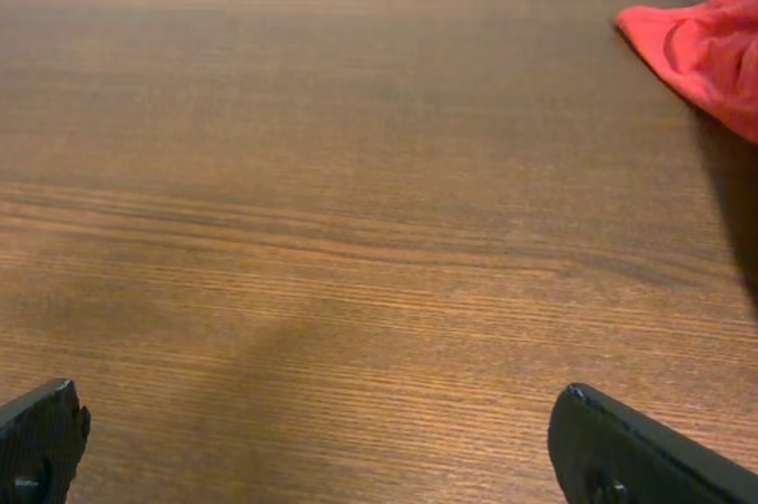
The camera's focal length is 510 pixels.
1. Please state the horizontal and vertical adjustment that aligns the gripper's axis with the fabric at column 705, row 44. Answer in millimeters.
You'd move 285 millimetres to the right and 38 millimetres up.
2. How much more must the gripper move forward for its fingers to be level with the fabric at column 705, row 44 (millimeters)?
Something like 320 millimetres.
